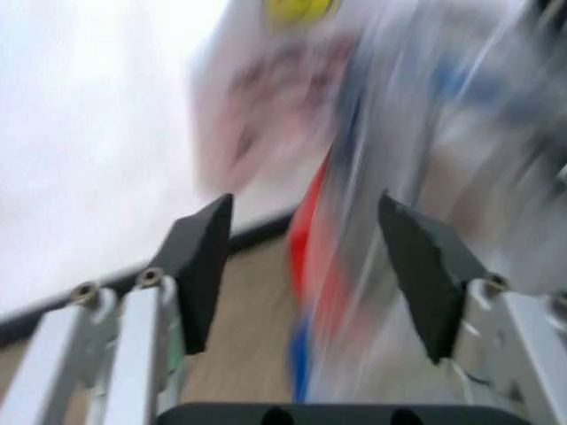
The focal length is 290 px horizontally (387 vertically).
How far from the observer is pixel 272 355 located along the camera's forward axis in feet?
1.61

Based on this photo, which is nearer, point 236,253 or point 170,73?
point 170,73

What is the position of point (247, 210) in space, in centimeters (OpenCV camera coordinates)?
(-6.5, -0.7, 53.7)

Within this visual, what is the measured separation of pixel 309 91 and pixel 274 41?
0.09 metres

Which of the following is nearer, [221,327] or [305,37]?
[305,37]

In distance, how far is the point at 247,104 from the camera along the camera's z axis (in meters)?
0.35

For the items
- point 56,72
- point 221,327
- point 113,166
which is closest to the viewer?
point 56,72

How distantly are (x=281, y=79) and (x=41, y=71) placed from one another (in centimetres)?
26.9

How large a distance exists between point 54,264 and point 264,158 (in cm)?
33.7

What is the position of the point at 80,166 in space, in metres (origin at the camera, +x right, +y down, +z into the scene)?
(-0.262, -0.048, 0.369)

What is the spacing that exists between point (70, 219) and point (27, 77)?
15.5cm

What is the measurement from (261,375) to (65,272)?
1.091ft

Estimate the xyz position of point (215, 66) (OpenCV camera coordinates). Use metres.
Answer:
(-0.068, -0.114, 0.294)

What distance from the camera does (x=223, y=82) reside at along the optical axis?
12.13 inches

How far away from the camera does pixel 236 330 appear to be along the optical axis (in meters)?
0.51

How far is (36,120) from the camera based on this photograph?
0.32 meters

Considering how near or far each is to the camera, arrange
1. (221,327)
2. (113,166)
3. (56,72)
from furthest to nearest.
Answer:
(221,327)
(113,166)
(56,72)

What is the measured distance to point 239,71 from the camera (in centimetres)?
32.0

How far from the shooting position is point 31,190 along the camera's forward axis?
1.183 feet

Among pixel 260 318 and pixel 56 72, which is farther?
pixel 260 318

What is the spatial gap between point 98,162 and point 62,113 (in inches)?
2.37

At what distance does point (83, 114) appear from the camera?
1.116 feet

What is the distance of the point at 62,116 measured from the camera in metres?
0.33
